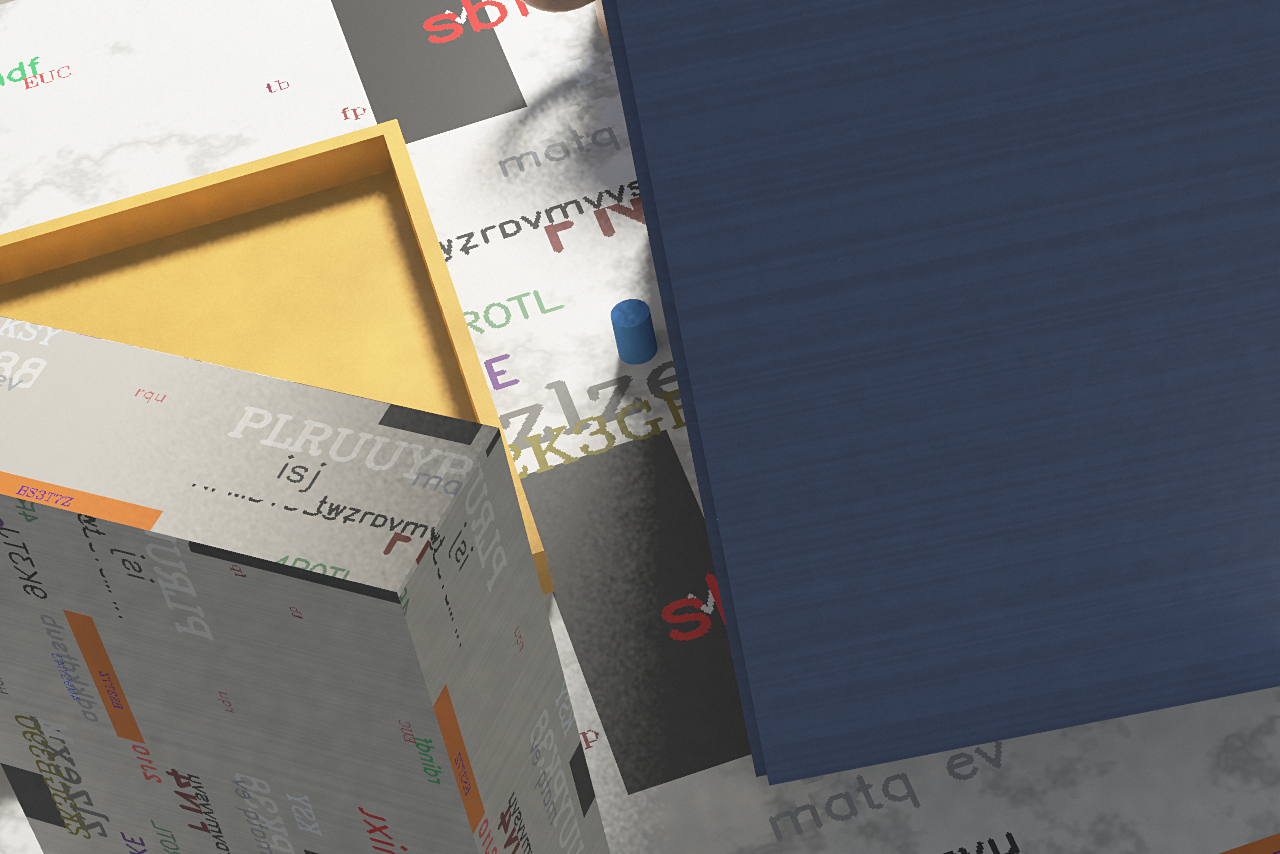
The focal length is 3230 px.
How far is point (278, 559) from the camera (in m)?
0.810
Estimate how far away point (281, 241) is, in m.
1.202
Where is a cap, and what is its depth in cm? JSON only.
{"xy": [633, 331], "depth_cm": 112.3}
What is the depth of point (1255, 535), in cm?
94.7
